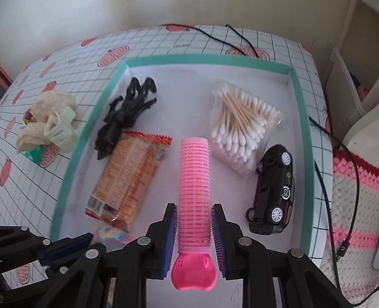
I'd like to know the distance between the spot at pixel 311,195 and the tray at pixel 303,111. Use centimeters. Just the number. Answer: 8.4
Is the spot at pixel 229,291 at less than 23 cm from the camera? Answer: yes
Determine the distance from the spot at pixel 229,291 to the spot at pixel 179,201. Use centimeters. Just the number. Answer: 9.1
How far into the scene is the tray at pixel 303,111, counting from the camera in centimeters? Just the number. Answer: 14.3
distance camera the spot at pixel 188,133
Use centimeters. Just the number. Answer: 16.9
What's the camera's distance to the spot at pixel 129,108 in centimeters? Just the number. Answer: 17.4
Estimate the distance from the camera to the spot at pixel 109,221. Use centimeters. Just the number. Answer: 12.2
